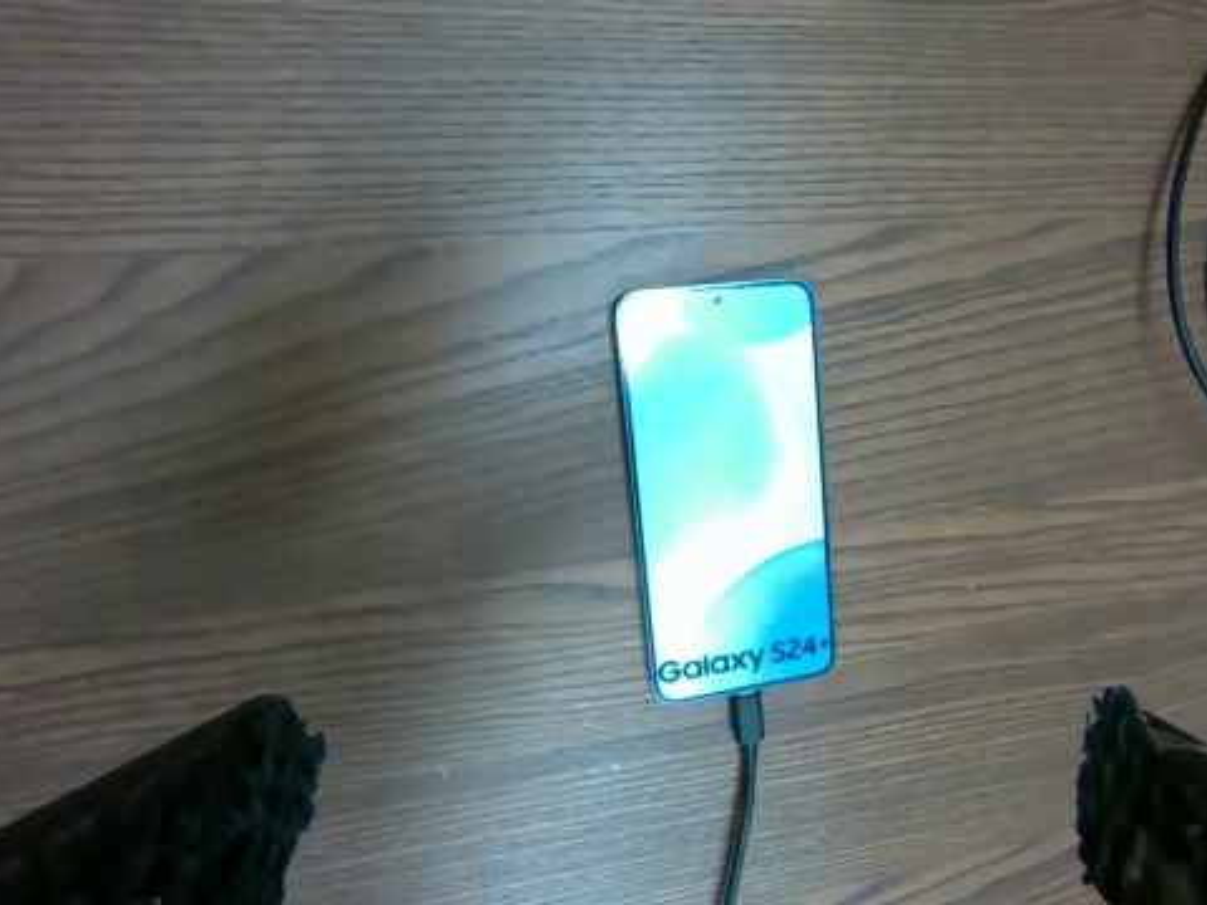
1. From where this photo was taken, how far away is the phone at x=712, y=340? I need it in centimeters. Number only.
30.0
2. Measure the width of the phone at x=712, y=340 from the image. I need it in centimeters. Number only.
7.3
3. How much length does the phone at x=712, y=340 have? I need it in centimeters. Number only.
15.6
